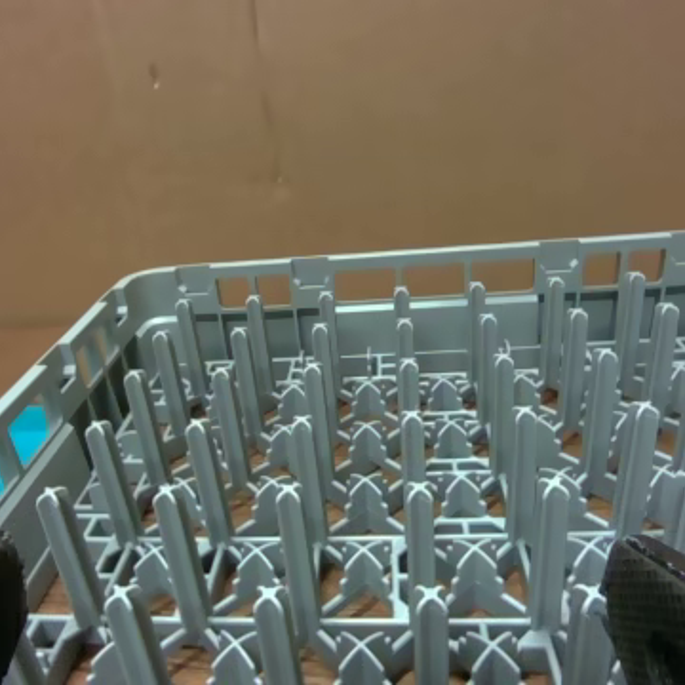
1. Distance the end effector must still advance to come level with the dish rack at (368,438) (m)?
0.253 m
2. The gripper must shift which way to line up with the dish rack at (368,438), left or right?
Right
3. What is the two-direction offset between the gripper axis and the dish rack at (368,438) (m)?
Right 0.032 m, then down 0.144 m
